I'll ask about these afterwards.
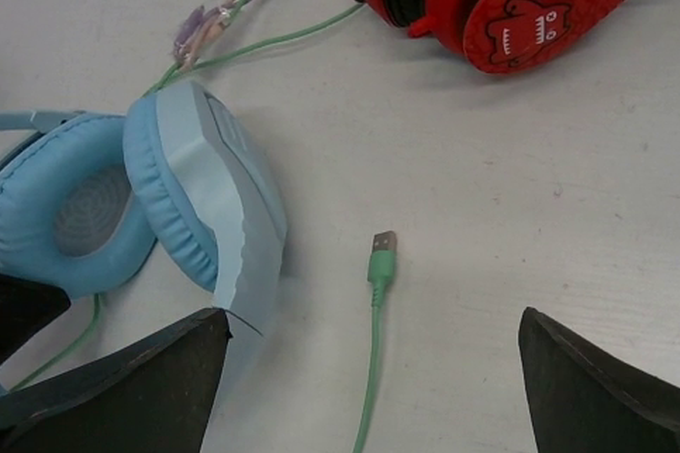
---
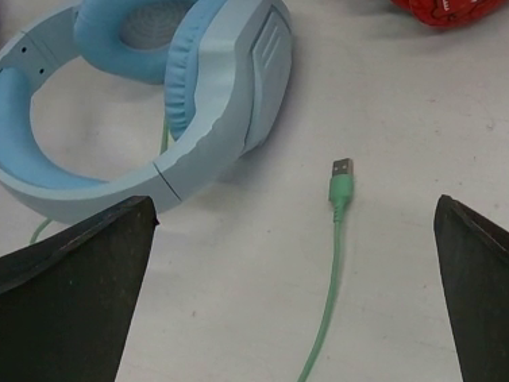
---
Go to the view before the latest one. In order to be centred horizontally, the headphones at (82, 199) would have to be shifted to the right.
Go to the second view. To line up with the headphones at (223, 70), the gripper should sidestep left.
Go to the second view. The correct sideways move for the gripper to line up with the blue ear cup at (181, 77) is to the left.
